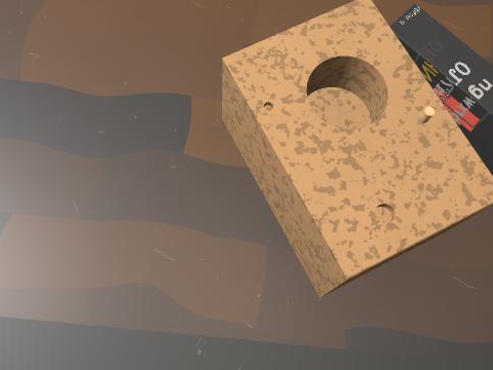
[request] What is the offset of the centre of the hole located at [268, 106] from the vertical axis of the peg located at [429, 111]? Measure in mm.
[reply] 69
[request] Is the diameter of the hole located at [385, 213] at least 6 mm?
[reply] yes
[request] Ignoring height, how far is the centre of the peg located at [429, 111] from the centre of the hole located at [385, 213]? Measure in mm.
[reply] 48
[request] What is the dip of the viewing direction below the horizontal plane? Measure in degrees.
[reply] 72
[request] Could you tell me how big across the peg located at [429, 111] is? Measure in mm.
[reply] 4
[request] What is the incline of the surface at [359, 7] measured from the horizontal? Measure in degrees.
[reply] 0
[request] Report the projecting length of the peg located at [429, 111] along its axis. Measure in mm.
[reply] 8
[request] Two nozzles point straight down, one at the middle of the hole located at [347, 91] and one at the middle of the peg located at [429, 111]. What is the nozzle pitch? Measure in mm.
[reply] 35
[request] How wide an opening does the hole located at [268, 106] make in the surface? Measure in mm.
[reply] 4
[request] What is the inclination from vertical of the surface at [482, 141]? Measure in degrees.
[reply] 0
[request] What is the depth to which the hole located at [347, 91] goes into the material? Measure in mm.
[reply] 30
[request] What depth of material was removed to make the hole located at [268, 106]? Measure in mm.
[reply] 3
